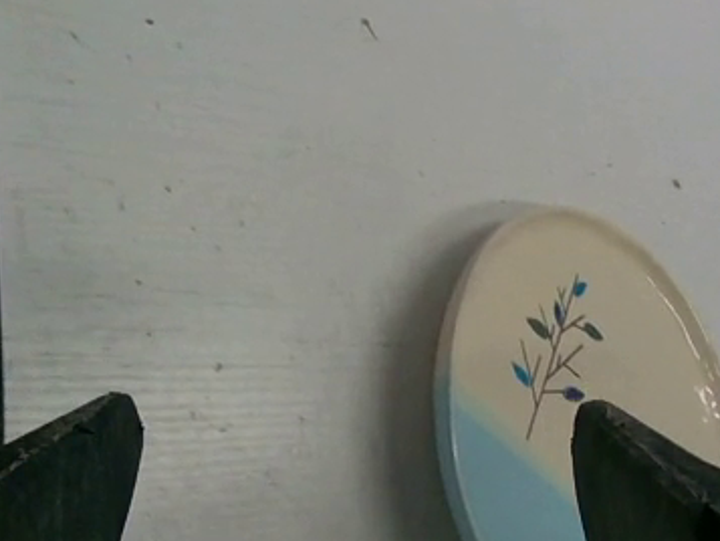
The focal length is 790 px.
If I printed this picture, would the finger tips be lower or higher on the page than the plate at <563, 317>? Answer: lower
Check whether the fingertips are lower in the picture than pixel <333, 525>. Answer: no
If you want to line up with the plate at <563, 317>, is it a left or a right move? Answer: right
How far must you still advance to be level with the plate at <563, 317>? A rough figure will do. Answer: 15 centimetres
